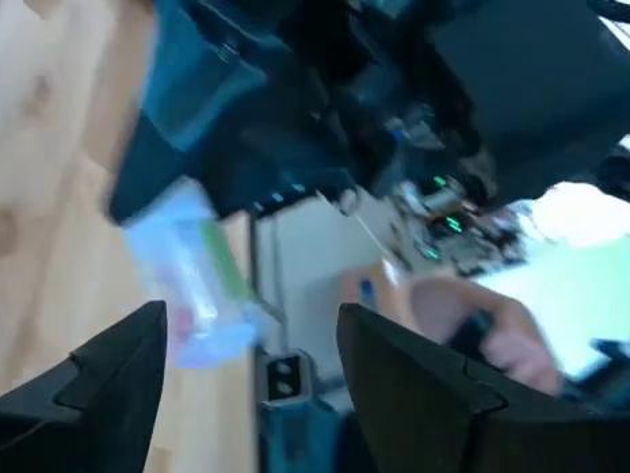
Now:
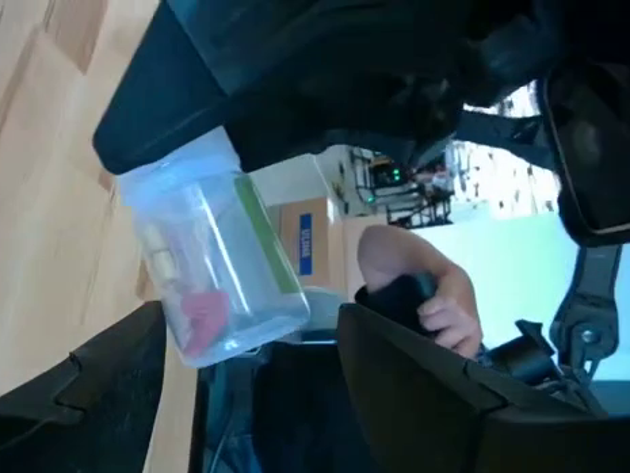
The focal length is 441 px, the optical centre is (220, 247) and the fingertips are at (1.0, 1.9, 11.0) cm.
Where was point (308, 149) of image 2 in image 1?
[274, 192]
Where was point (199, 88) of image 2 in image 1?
[166, 153]
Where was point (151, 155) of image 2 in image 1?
[139, 205]
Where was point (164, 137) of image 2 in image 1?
[150, 192]
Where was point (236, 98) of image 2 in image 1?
[190, 156]
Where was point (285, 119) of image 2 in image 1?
[247, 170]
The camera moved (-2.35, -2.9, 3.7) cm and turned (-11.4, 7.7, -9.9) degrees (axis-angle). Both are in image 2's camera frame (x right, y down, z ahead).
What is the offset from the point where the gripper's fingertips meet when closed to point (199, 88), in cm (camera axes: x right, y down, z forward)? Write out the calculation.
In image 1: (166, 153)
Lens distortion: small
Without the rotation = (166, 153) rotated by (11.4, -7.7, 9.9) degrees = (126, 38)
Disparity in x = 126 - 199 = -73 px
Pixels from centre = 126 - 220 = -94 px
Depth = (focal length × move right - pixels from centre × move ahead) / disparity = (441 × (-2.35) - (-94) × 3.7) / (-73) = (-1036.35 - (-347.8)) / (-73) = -688.55 / (-73) = 9.4 cm
Right of the camera = (x - centre x) × depth / focal length = (199 - 220) × 9.4 / 441 = -0.4 cm
Down from the camera = (y - centre y) × depth / focal length = (88 - 247) × 9.4 / 441 = -3.4 cm
From the fingertips = (right, down, depth) - fingertips = (-0.4, -3.4, 9.4) - (1.0, 1.9, 11.0) = (-1.4, -5.3, -1.6) cm
If I closed now, would that point be between the fingertips? no
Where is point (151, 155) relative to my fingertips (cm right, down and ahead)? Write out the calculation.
In image 1: (139, 205)
Lens distortion: small
Without the rotation = (139, 205) rotated by (11.4, -7.7, 9.9) degrees = (88, 91)
Disparity in y = 91 - 155 = -64 px
Pixels from centre = 91 - 247 = -156 px
Depth = (focal length × move down - pixels from centre × move ahead) / disparity = (441 × (-2.9) - (-156) × 3.7) / (-64) = (-1278.9 - (-577.2)) / (-64) = -701.7 / (-64) = 11.0 cm
Right of the camera = (x - centre x) × depth / focal length = (151 - 220) × 11.0 / 441 = -1.7 cm
Down from the camera = (y - centre y) × depth / focal length = (155 - 247) × 11.0 / 441 = -2.3 cm
From the fingertips = (right, down, depth) - fingertips = (-1.7, -2.3, 11.0) - (1.0, 1.9, 11.0) = (-2.7, -4.2, 0.0) cm
If I closed now, would that point be between the fingertips? no
